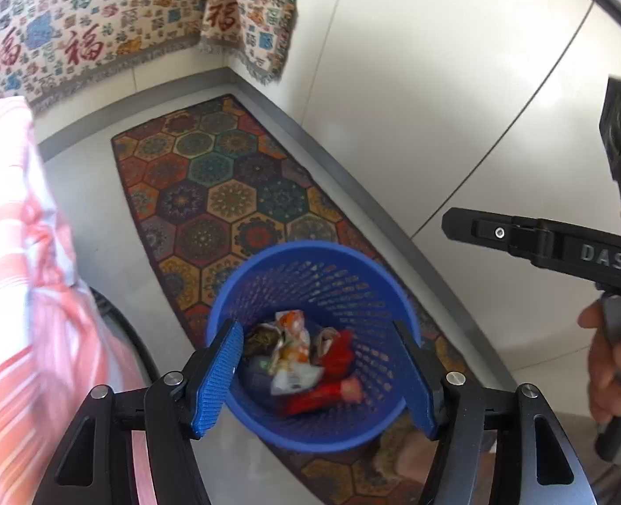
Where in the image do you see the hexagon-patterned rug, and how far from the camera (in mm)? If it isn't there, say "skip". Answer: <227, 192>, 640 mm
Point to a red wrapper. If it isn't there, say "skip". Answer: <319, 397>
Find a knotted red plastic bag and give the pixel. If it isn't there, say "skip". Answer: skip
